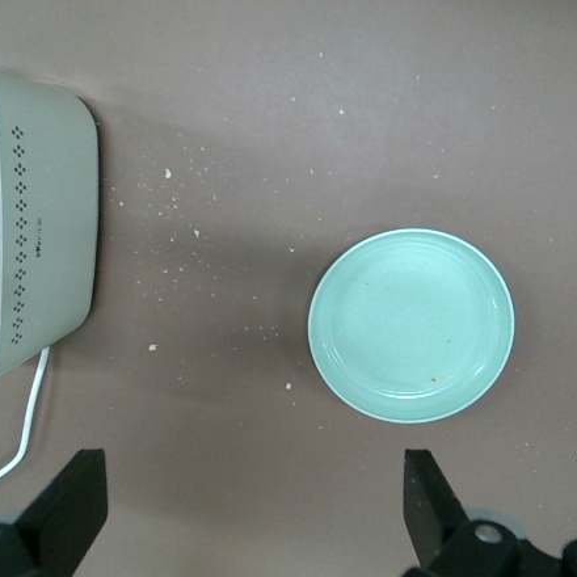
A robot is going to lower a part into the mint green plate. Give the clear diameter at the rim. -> 19 cm
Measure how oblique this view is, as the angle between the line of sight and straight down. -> 14 deg
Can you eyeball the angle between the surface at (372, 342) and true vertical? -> 88 deg
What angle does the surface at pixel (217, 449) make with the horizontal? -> 0 deg
